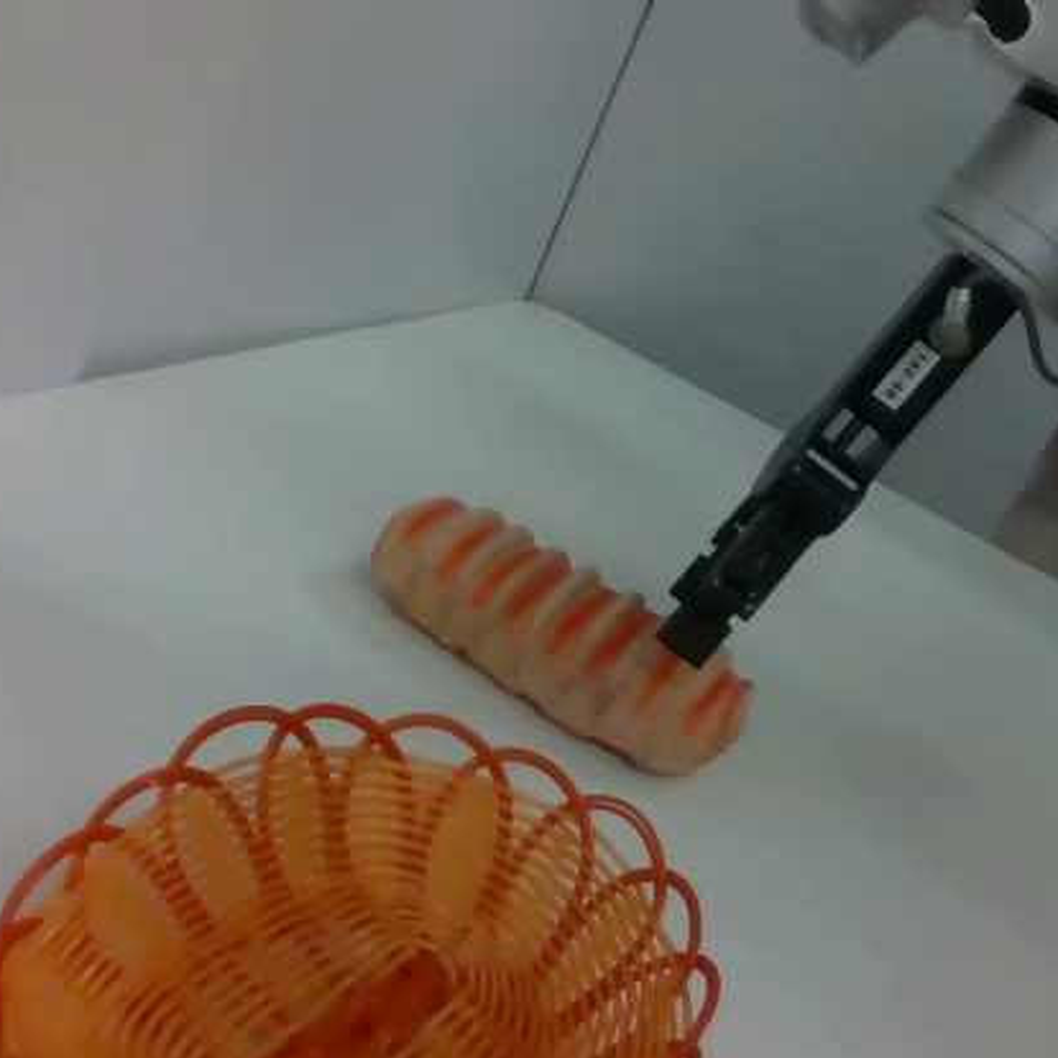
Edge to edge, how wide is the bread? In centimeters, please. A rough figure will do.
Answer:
The estimated width of the bread is 5 centimeters.
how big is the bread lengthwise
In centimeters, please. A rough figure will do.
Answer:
At its longest, the bread measures roughly 14 centimeters.
